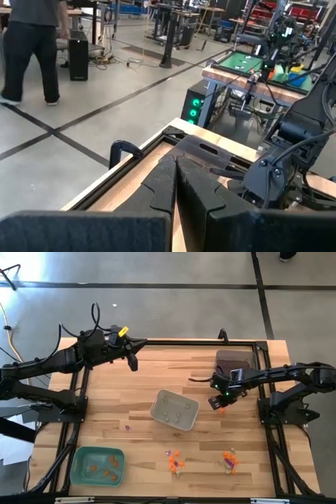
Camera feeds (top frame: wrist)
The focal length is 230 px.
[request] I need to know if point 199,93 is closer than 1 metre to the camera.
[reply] no
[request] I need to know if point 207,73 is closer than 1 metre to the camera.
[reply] no
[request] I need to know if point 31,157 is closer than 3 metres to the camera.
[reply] yes
